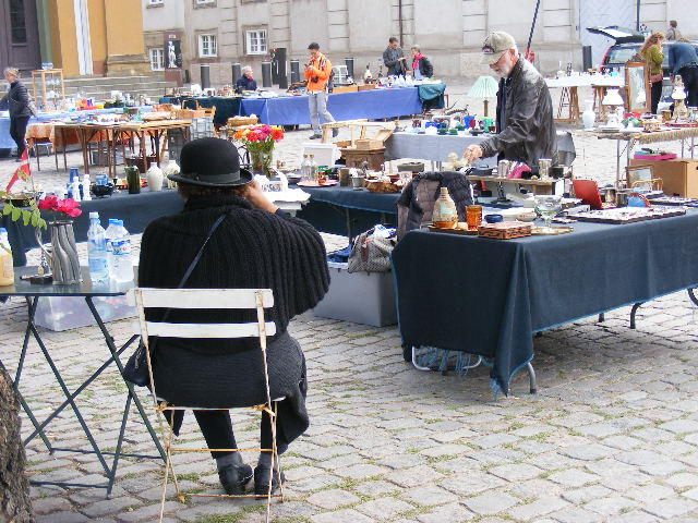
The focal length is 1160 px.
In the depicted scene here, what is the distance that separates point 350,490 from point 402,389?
5.13 feet

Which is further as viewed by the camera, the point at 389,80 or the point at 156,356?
the point at 389,80

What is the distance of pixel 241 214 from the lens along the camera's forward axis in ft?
13.9

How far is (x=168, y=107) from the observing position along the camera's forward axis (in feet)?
56.7

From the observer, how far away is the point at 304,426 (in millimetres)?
4410

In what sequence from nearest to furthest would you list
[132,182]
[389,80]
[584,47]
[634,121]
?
1. [132,182]
2. [634,121]
3. [389,80]
4. [584,47]

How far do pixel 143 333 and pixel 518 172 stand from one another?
4.02m

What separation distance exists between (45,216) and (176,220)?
12.7 ft

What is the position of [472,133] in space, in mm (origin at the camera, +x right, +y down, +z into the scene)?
(1226, -1269, 11508)

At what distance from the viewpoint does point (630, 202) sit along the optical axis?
267 inches

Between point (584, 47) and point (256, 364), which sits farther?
point (584, 47)

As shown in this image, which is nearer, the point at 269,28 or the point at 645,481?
the point at 645,481

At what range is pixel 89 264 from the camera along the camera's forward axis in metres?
5.15

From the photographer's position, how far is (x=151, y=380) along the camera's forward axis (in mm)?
4211

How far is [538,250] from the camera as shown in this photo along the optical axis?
224 inches

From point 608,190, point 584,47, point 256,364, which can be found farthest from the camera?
point 584,47

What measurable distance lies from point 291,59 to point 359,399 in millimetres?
33616

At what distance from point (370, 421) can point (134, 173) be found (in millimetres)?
3705

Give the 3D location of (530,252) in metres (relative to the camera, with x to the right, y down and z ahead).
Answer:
(0.88, -0.05, 5.64)

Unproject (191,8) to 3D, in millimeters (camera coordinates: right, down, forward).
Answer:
(-5671, -9124, 41812)

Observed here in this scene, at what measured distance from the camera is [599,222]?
6250 mm

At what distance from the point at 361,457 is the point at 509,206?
2.61 m

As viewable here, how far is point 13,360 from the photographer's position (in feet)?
23.2
